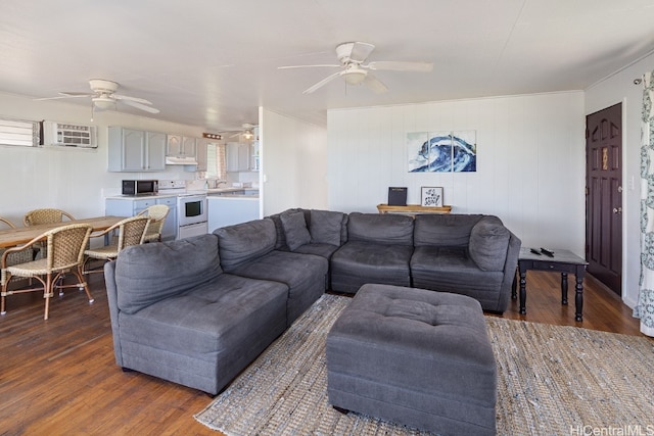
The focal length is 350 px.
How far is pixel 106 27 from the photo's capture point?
2.51m

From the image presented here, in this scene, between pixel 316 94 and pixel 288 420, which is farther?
pixel 316 94

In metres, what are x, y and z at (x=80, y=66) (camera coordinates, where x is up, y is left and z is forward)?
(1.48, 2.41, 3.42)

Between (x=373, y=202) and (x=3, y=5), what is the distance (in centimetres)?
460

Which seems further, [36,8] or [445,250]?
[445,250]

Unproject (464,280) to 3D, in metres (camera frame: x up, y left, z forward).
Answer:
(-0.57, -1.27, 3.22)

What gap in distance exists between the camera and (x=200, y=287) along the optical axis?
2535 mm

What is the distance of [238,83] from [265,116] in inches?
60.6

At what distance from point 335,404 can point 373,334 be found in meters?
0.44

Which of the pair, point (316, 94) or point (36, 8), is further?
point (316, 94)

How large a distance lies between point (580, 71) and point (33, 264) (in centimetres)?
583

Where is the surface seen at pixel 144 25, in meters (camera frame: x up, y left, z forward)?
(1.37, 1.29, 2.47)

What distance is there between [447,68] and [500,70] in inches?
23.6

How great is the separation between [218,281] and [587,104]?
4888mm

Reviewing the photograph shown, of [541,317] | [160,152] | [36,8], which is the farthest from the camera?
[160,152]

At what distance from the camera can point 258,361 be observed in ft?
7.81

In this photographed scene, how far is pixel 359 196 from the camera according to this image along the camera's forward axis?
5766 mm

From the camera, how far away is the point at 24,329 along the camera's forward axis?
2.88m

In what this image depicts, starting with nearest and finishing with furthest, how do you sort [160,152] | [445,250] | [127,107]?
1. [445,250]
2. [127,107]
3. [160,152]

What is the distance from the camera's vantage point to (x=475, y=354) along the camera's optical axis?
160cm

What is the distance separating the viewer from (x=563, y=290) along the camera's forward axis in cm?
339

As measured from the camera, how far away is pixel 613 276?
3717mm

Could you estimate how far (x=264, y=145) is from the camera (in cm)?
560
